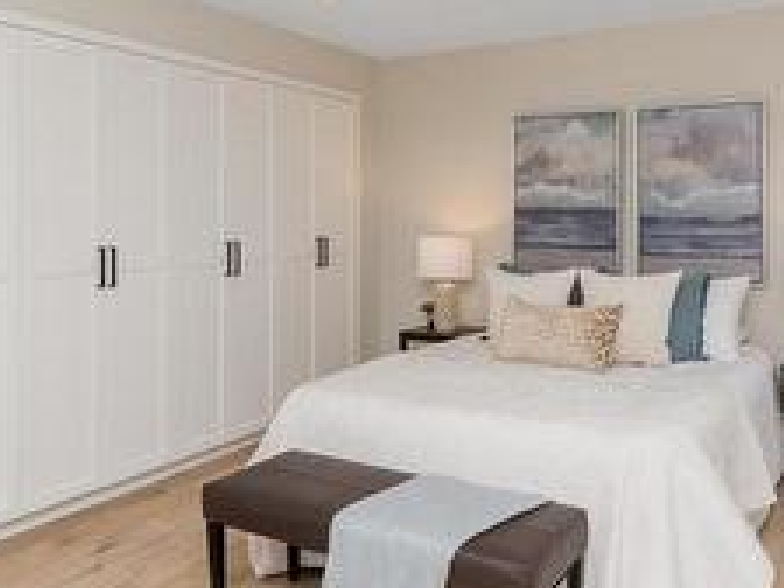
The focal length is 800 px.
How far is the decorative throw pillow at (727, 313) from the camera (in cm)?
374.1
